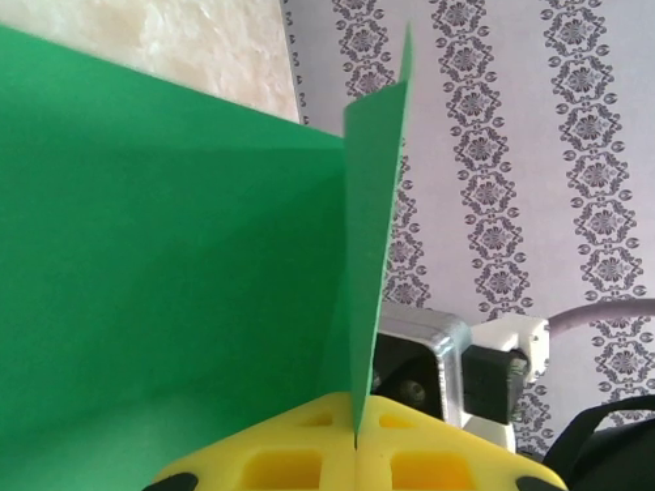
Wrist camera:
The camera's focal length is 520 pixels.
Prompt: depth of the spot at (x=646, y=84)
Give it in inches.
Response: About 23.0 in.

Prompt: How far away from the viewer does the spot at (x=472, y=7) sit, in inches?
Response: About 25.4 in.

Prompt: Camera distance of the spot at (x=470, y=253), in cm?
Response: About 68.5 cm.

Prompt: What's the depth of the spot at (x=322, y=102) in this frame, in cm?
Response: About 73.3 cm.

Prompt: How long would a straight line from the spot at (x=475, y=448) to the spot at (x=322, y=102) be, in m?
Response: About 0.703 m.

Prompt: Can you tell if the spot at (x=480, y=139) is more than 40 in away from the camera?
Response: No.

